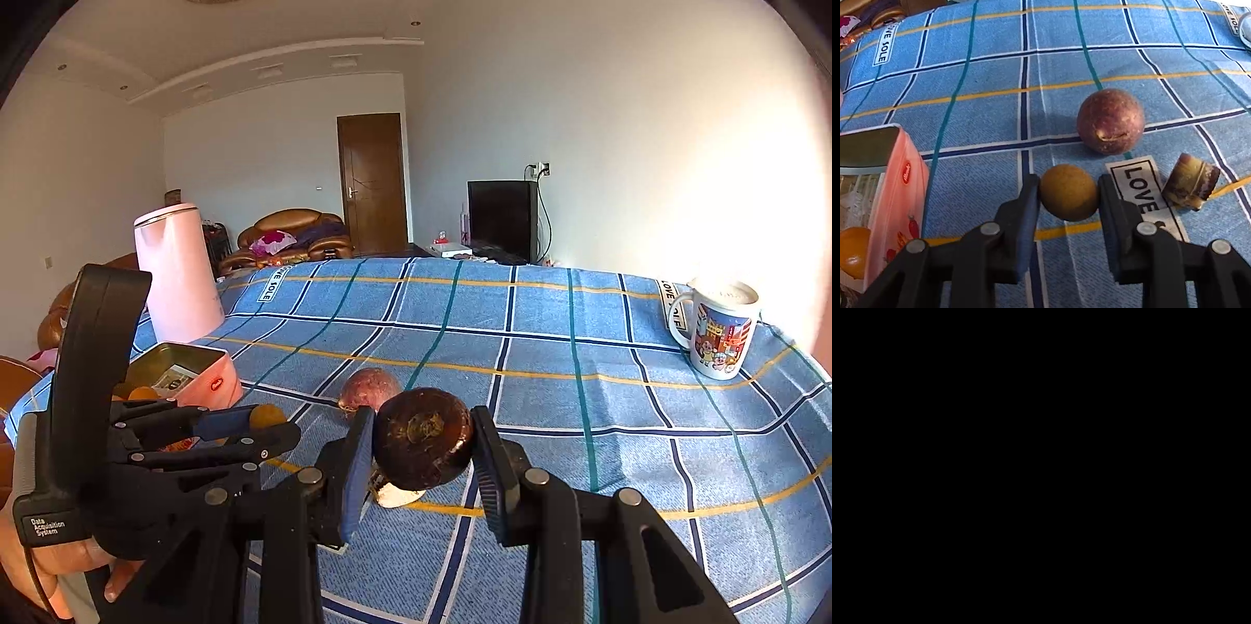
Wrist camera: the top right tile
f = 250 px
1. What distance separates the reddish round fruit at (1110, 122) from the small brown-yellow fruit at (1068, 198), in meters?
It comes to 0.073 meters.
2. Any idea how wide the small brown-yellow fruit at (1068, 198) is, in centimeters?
Best guess: 2.6 centimeters.
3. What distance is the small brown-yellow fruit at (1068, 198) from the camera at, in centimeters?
I'd say 10.3 centimeters.
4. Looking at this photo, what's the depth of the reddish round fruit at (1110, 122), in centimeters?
16.2 centimeters.
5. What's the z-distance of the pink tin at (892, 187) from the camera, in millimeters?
Estimated at 115 millimeters.
